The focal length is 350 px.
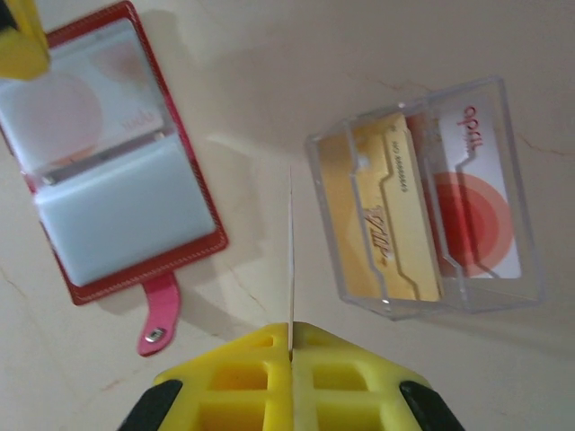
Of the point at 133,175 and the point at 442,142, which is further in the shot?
the point at 133,175

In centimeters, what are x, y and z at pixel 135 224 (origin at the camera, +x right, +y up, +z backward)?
(-8.9, -0.5, -20.8)

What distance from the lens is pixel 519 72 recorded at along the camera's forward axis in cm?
20.9

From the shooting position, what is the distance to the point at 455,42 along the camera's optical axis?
0.682 feet

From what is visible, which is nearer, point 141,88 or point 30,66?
point 30,66

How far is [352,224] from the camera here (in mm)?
197

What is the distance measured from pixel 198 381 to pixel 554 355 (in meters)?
0.250

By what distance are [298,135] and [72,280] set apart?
0.162 metres

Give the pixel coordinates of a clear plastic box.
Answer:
[334,225]

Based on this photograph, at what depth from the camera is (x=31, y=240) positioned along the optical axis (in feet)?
0.718

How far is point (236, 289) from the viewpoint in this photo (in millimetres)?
219

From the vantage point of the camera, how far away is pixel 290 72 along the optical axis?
0.210 metres

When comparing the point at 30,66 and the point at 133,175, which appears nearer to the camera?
the point at 30,66

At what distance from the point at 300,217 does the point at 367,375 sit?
0.152 metres

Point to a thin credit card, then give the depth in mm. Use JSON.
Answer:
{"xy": [290, 252], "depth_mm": 217}

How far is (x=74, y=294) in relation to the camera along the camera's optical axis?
21.4cm

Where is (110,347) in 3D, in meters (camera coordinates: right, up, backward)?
(-0.111, -0.084, -0.223)

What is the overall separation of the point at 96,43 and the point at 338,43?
0.462 feet

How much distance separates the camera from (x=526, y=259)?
21.6cm
